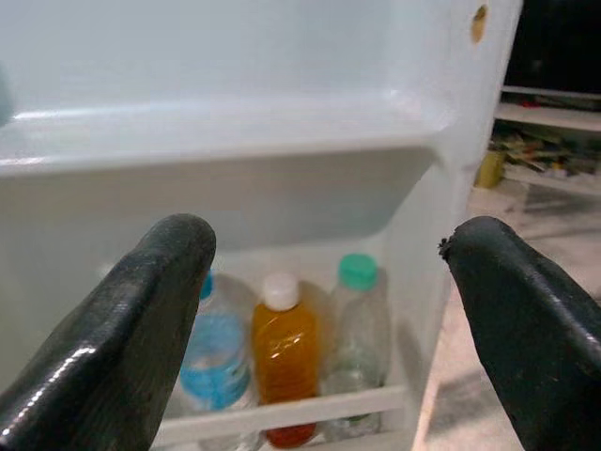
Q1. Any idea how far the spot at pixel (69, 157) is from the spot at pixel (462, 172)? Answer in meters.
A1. That's roughly 0.221 m.

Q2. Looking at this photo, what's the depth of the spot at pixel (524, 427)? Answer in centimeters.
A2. I'd estimate 7.1 cm.

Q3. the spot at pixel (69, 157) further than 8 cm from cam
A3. yes

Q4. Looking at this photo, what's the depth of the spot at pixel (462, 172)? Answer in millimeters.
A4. About 226 mm from the camera.

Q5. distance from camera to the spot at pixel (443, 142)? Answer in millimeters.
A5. Somewhere near 225 mm.

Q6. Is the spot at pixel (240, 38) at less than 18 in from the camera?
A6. yes

